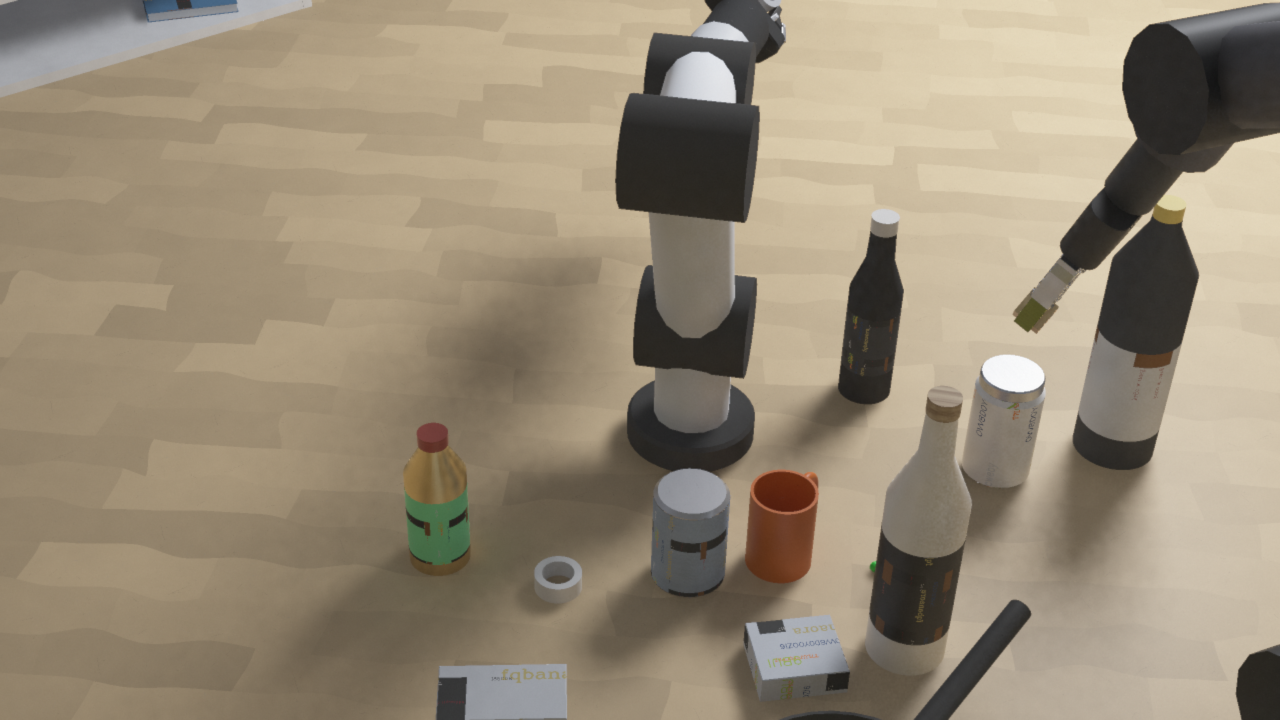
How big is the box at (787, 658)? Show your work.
Physical size ≈ 8.7 cm
Opposite edges: (749, 663), (842, 652)
Size in the image = sqrt((842 - 749)^2 + (663 - 652)^2) = 94 px
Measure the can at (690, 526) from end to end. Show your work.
Physical size ≈ 12.6 cm
Opposite edges: (688, 597), (692, 469)
Size in the image = sqrt((692 - 688)^2 + (597 - 469)^2) = 128 px
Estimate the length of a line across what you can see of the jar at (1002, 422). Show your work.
Physical size ≈ 14.1 cm
Opposite edges: (990, 486), (1016, 356)
Size in the image = sqrt((1016 - 990)^2 + (486 - 356)^2) = 133 px
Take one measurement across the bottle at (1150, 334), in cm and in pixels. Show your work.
Physical size ≈ 8.6 cm
Opposite edges: (1098, 321), (1181, 342)
Size in the image = sqrt((1181 - 1098)^2 + (342 - 321)^2) = 86 px
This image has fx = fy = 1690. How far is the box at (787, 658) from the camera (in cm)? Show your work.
Depth = focal length * physical size / size in the image = 1690 * 8.7 / 94 = 156.4 cm
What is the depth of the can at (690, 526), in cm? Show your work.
Depth = focal length * physical size / size in the image = 1690 * 12.6 / 128 = 166.4 cm
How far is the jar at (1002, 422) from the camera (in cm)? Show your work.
Depth = focal length * physical size / size in the image = 1690 * 14.1 / 133 = 179.2 cm
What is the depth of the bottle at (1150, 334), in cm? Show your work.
Depth = focal length * physical size / size in the image = 1690 * 8.6 / 86 = 169.0 cm
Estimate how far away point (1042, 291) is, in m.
1.52
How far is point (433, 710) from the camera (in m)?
1.54
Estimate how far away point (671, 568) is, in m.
1.64
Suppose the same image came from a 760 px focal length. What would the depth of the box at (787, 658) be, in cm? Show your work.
Depth = focal length * physical size / size in the image = 760 * 8.7 / 94 = 70.3 cm
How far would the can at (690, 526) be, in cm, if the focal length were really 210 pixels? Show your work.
Depth = focal length * physical size / size in the image = 210 * 12.6 / 128 = 20.7 cm
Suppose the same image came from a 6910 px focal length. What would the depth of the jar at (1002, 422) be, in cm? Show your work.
Depth = focal length * physical size / size in the image = 6910 * 14.1 / 133 = 732.6 cm
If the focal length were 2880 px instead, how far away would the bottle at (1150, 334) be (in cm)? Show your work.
Depth = focal length * physical size / size in the image = 2880 * 8.6 / 86 = 288.0 cm
